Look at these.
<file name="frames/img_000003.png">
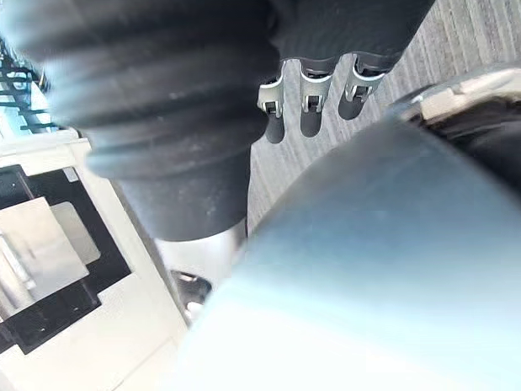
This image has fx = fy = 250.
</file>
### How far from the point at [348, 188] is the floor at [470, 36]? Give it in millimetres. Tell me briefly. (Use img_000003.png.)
Looks like 562 mm.

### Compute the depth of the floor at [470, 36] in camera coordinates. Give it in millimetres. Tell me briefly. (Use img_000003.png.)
I'd say 449 mm.

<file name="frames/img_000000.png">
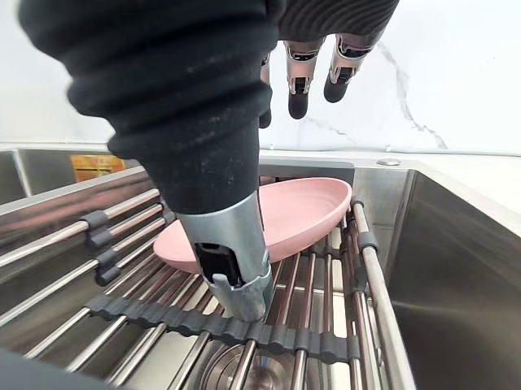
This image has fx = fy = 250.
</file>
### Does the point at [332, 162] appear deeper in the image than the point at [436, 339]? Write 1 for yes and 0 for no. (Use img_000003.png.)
1

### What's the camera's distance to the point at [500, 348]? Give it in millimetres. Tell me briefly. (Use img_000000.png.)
About 111 mm.

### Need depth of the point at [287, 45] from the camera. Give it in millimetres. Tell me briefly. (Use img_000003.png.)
Looks like 80 mm.

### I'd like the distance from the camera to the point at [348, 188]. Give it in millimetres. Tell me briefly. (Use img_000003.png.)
Estimated at 81 mm.

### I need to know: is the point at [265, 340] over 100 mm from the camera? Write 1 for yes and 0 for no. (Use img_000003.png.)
0

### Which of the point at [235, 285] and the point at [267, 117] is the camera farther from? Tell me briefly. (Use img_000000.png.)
The point at [267, 117] is more distant.

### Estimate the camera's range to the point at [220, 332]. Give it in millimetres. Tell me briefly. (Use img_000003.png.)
About 68 mm from the camera.

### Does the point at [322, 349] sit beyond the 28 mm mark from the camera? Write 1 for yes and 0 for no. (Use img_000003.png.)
1

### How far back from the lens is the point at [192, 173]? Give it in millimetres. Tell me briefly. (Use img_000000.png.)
I'd estimate 56 mm.

